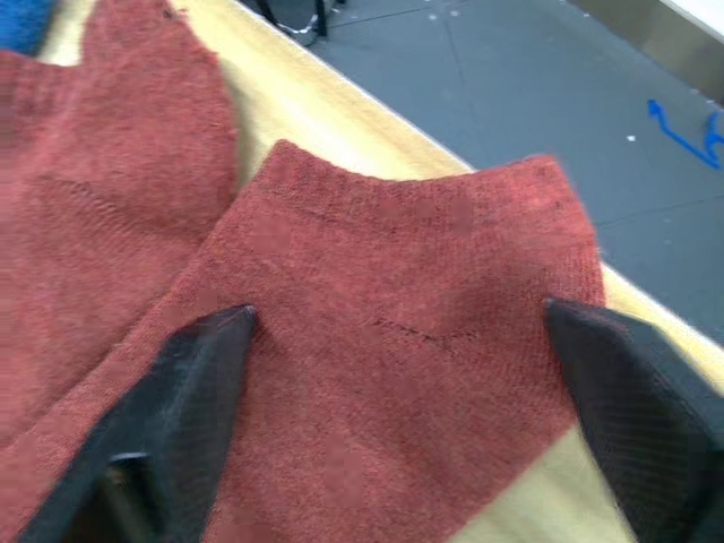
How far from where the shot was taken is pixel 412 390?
9.6 cm

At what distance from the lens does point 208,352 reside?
75 mm

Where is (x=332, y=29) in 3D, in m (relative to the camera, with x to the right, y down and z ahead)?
(-0.061, -0.475, 0.872)

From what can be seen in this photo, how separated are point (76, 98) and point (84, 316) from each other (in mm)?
57

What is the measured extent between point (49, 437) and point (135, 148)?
0.068 m

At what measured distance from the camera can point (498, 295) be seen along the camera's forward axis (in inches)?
3.82

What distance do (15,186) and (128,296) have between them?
4.0 cm

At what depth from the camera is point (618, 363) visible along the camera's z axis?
7.3cm

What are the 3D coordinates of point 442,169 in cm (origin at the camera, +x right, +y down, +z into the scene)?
(2.1, -2.6, 11.8)

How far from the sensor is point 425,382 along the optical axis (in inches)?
3.78

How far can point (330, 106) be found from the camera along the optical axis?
4.82 inches

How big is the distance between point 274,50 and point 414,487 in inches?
4.65

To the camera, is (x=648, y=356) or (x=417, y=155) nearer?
(x=648, y=356)

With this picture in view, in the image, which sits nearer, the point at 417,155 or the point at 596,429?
the point at 596,429

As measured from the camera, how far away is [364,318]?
0.101 metres

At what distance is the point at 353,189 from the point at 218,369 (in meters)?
0.052

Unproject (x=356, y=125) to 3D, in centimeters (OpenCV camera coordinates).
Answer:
(-0.2, -4.0, 12.2)

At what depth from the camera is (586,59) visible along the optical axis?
86.0 cm

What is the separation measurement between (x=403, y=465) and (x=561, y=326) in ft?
0.146

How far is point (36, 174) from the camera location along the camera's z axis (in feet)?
0.345
